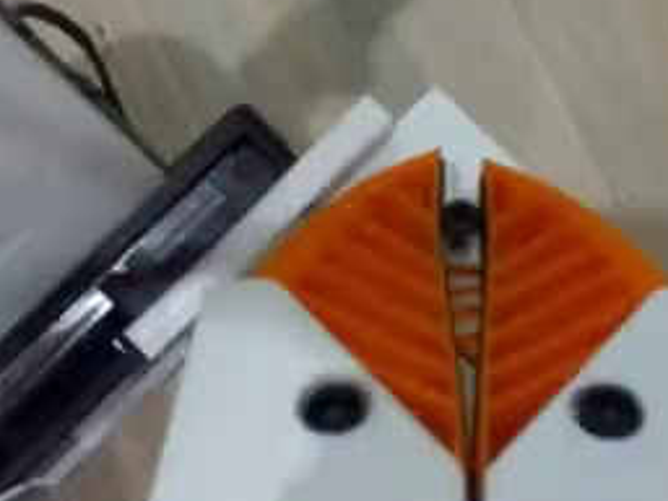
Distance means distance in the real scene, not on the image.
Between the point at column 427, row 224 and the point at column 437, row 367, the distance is 3.4 cm.
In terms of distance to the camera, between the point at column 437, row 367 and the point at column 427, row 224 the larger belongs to the point at column 427, row 224.
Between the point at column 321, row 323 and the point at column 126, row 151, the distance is 7.9 cm.
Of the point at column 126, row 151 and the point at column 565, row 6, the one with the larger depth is the point at column 565, row 6.
